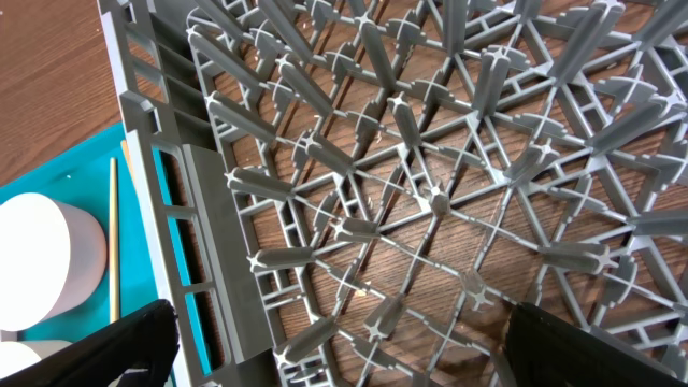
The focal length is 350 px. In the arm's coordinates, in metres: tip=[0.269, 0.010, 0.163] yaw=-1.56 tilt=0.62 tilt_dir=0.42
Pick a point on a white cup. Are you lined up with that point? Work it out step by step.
White cup: pixel (54, 248)
Where the gripper would land if lowered straight down: (403, 269)
Offset right in the picture ≈ -0.293 m
Offset up in the picture ≈ 0.011 m
Picture right, in the arm's axes = (cos(yaw), sin(yaw)) = (cos(-1.56), sin(-1.56)) = (0.011, -1.000)
Picture up, in the arm's axes = (-sin(yaw), cos(yaw)) = (1.000, 0.011)
Move = offset right × picture right + offset up × picture up = -0.293 × (0.011, -1.000) + 0.011 × (1.000, 0.011) = (0.008, 0.293) m
Goal = tip + move = (0.269, 0.010) + (0.008, 0.293) = (0.277, 0.303) m
Length of the move = √(0.008² + 0.293²) = 0.293 m
Lined up (within 0.02 m)? 0.293 ≥ 0.02, so no
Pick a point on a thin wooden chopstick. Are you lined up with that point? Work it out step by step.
Thin wooden chopstick: pixel (113, 241)
Where the gripper would land if lowered straight down: (403, 269)
Offset right in the picture ≈ -0.276 m
Offset up in the picture ≈ 0.018 m
Picture right, in the arm's axes = (cos(yaw), sin(yaw)) = (cos(-1.56), sin(-1.56)) = (0.011, -1.000)
Picture up, in the arm's axes = (-sin(yaw), cos(yaw)) = (1.000, 0.011)
Move = offset right × picture right + offset up × picture up = -0.276 × (0.011, -1.000) + 0.018 × (1.000, 0.011) = (0.015, 0.276) m
Goal = tip + move = (0.269, 0.010) + (0.015, 0.276) = (0.284, 0.286) m
Length of the move = √(0.015² + 0.276²) = 0.276 m
Lined up (within 0.02 m)? 0.276 ≥ 0.02, so no
